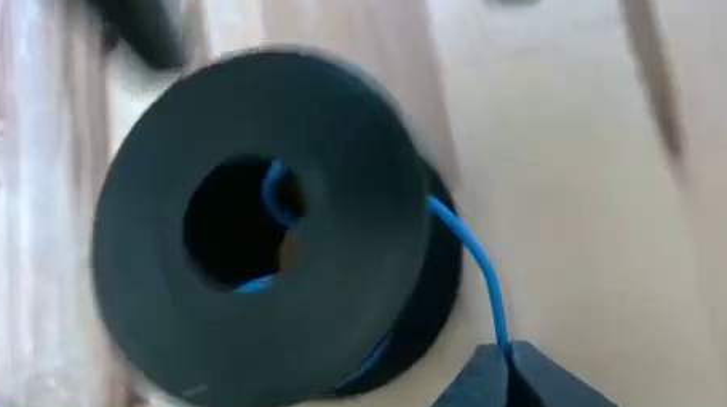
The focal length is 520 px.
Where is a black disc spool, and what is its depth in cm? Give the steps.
Position in the image: (258, 351)
Edges: (240, 56), (301, 401)
Apparent size = √((301 - 240)² + (401 - 56)²) = 350 px
True size ≈ 6.7 cm
Depth = focal length · true size / apparent size = 520 · 6.7 / 350 = 10.0 cm
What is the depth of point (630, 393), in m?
0.10
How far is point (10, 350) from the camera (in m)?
0.13
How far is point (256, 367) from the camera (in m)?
0.09
